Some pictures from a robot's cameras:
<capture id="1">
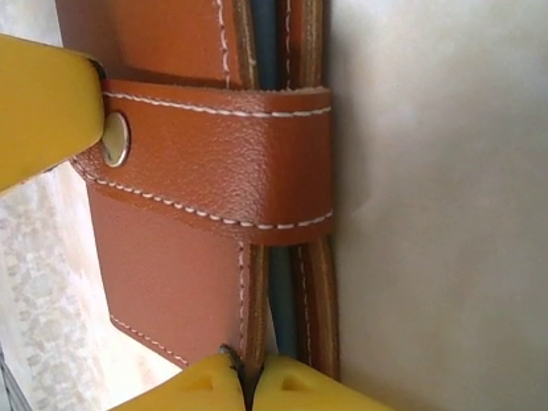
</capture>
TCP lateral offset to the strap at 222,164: left: 0.4 centimeters
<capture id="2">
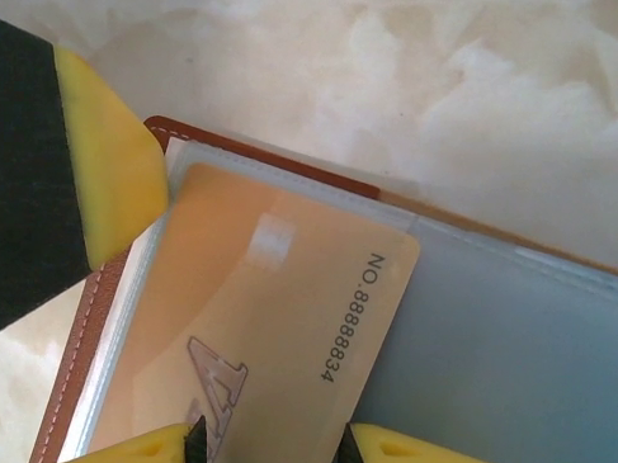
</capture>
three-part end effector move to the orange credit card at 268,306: left: 0.0 centimeters, up: 2.0 centimeters, forward: 1.8 centimeters
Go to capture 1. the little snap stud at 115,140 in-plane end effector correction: left: 2.5 centimeters, up: 3.9 centimeters
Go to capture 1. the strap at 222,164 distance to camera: 7.5 centimeters
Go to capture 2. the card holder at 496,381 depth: 9.1 centimeters
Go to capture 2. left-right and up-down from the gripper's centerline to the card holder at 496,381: right: 4.2 centimeters, up: 1.2 centimeters
